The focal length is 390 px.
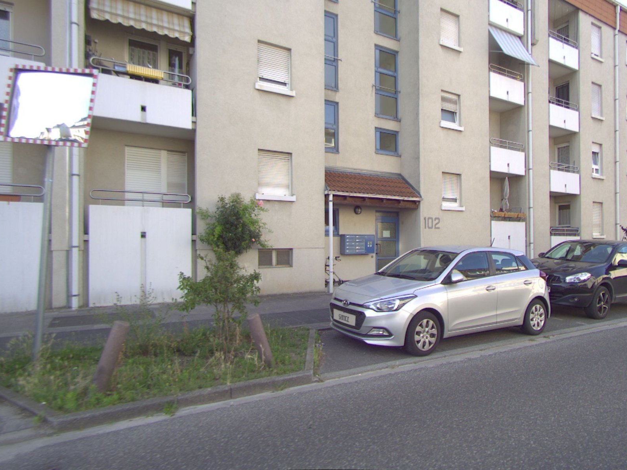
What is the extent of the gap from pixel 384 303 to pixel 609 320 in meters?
5.46

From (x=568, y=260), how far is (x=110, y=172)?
10806mm

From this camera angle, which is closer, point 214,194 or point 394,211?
point 214,194

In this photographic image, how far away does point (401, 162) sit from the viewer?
526 inches

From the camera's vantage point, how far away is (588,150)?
18305mm

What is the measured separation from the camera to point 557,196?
18078 mm

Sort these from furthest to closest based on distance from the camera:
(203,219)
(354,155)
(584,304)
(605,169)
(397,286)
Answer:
(605,169) → (354,155) → (203,219) → (584,304) → (397,286)

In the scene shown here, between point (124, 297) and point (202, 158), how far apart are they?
3503 mm

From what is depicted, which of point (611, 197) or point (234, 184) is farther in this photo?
point (611, 197)

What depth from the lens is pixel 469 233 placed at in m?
13.8

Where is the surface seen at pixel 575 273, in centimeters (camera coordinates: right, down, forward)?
(543, 77, 774)

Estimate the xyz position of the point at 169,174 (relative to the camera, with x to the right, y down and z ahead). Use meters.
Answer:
(-3.79, -1.54, 10.37)

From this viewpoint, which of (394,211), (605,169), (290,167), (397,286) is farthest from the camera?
(605,169)

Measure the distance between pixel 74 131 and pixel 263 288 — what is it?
20.6 feet

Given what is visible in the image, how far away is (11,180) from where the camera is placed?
8.79 meters

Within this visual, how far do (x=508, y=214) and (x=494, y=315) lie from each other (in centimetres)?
1032

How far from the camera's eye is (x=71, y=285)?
8.12 meters

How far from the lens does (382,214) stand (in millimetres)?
13419

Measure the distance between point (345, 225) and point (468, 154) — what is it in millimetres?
5449

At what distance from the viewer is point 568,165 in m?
17.6

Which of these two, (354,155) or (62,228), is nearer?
(62,228)

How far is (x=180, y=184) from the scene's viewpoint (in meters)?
10.5

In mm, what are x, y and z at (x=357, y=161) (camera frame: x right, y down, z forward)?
(1453, -2323, 12735)
